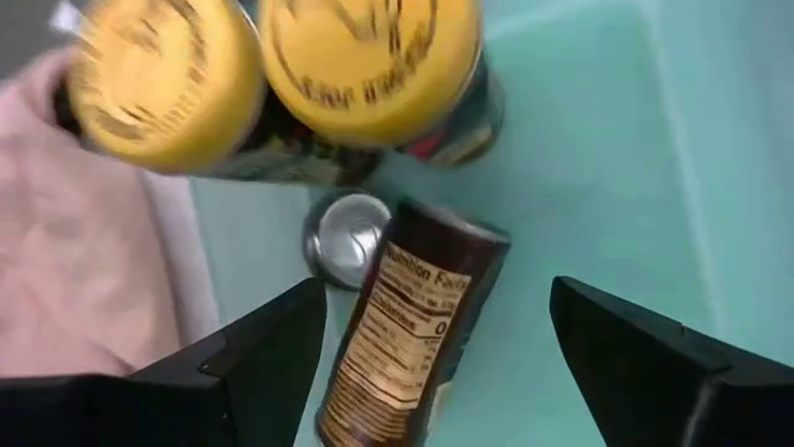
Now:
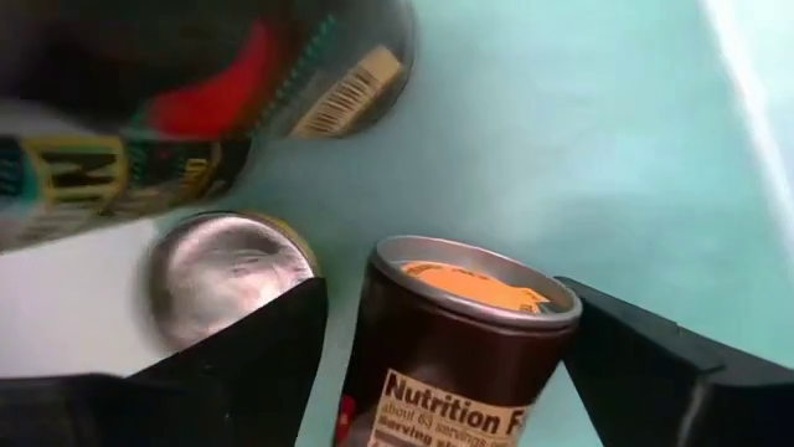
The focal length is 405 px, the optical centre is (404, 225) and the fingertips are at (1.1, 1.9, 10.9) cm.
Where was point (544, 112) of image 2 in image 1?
[564, 170]
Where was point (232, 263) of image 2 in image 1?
[354, 225]
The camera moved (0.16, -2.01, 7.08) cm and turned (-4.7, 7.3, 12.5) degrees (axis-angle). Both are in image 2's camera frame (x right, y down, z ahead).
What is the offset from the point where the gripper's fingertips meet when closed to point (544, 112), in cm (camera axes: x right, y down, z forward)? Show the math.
In image 1: (564, 170)
Lens distortion: small
With the camera's turn undone = (564, 170) rotated by (4.7, -7.3, -12.5) degrees = (491, 111)
Shift in x = 491 − 544 = -53 px
Pixels from centre = 491 − 404 = 87 px
Depth = (focal length × move right − pixels from centre × move ahead) / shift = (405 × 0.16 − 87 × 7.08) / (-53) = (64.8 − 615.96) / (-53) = -551.16 / (-53) = 10.4 cm
Right of the camera = (x − centre x) × depth / focal length = (544 − 404) × 10.4 / 405 = 3.6 cm
Down from the camera = (y − centre y) × depth / focal length = (112 − 225) × 10.4 / 405 = -2.9 cm
Offset = (right, down, depth) − fingertips = (3.6, -2.9, 10.4) − (1.1, 1.9, 10.9) = (2.5, -4.8, -0.5) cm
Between the fingers? no
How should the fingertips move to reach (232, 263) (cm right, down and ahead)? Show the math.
In image 1: (354, 225)
Lens distortion: small
With the camera's turn undone = (354, 225) rotated by (4.7, -7.3, -12.5) degrees = (298, 208)
Shift in x = 298 − 232 = 66 px
Pixels from centre = 298 − 404 = -106 px
Depth = (focal length × move right − pixels from centre × move ahead) / shift = (405 × 0.16 − (-106) × 7.08) / 66 = (64.8 − (-750.48)) / 66 = 815.28 / 66 = 12.4 cm
Right of the camera = (x − centre x) × depth / focal length = (232 − 404) × 12.4 / 405 = -5.3 cm
Down from the camera = (y − centre y) × depth / focal length = (263 − 225) × 12.4 / 405 = 1.2 cm
Offset = (right, down, depth) − fingertips = (-5.3, 1.2, 12.4) − (1.1, 1.9, 10.9) = (-6.4, -0.7, 1.5) cm
Between the fingers? no
